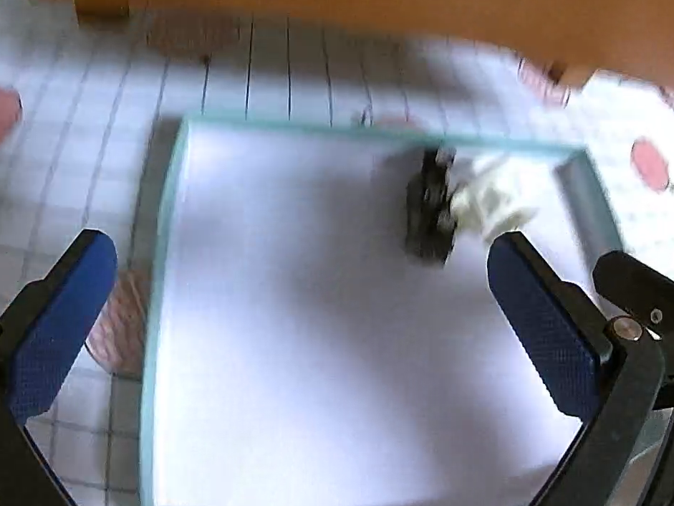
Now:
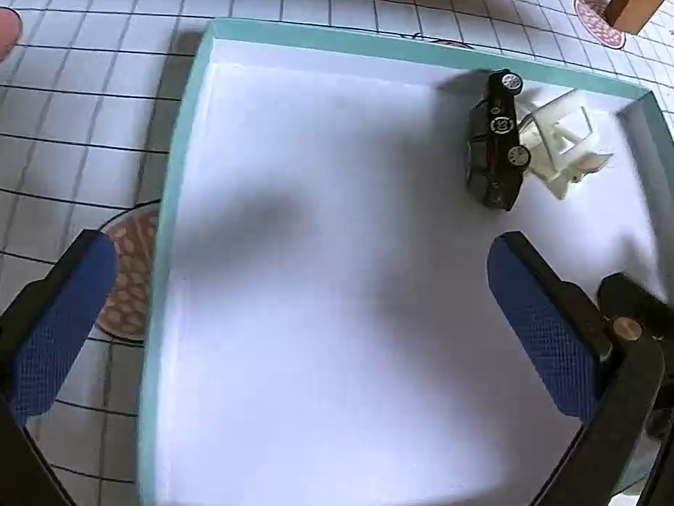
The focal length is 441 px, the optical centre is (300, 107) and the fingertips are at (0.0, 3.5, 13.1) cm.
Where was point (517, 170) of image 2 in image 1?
[445, 233]
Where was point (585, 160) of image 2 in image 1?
[513, 218]
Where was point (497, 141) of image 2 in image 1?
[429, 209]
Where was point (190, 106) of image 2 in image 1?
[173, 182]
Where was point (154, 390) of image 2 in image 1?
[151, 411]
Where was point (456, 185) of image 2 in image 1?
[396, 243]
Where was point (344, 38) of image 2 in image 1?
[300, 128]
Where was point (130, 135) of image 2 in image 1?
[123, 204]
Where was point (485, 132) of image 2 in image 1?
[419, 201]
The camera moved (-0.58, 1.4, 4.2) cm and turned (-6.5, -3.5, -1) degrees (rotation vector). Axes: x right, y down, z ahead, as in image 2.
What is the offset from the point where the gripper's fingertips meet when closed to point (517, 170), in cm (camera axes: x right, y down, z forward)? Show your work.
In image 1: (445, 233)
Lens distortion: too large to triangulate
Estimated depth ≈ 17.9 cm
Right of the camera ≈ 9.7 cm
Down from the camera ≈ 2.8 cm
From the fingertips = (right, down, depth) - fingertips = (9.7, 2.8, 17.9) - (0.0, 3.5, 13.1) = (9.7, -0.7, 4.8) cm
If I closed now, would that point be between the fingertips? no
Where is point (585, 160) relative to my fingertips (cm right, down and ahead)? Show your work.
In image 1: (513, 218)
Lens distortion: too large to triangulate
Estimated depth ≈ 19.4 cm
Right of the camera ≈ 14.9 cm
Down from the camera ≈ 2.8 cm
From the fingertips = (right, down, depth) - fingertips = (14.9, 2.8, 19.4) - (0.0, 3.5, 13.1) = (14.9, -0.7, 6.3) cm
If I closed now, would that point be between the fingertips? no
